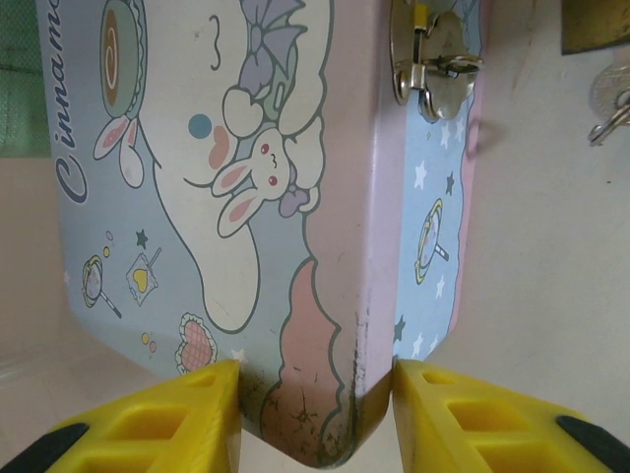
**Question:** I need to know: is the tin seen at 247,177 nearer the camera than the spot at pixel 608,427 is? Reply YES or NO.
**Answer:** YES

**Question:** I need to know: is the small pale key seen at 610,99 nearer the camera than the spot at pixel 54,155 is? Reply YES or NO.
**Answer:** YES

**Question:** I need to know: is the spot at pixel 261,416 nearer the camera than the spot at pixel 19,397 is? Reply YES or NO.
**Answer:** YES

**Question:** I need to know: is the spot at pixel 410,339 nearer the camera than the spot at pixel 299,298 is? Reply YES or NO.
**Answer:** NO

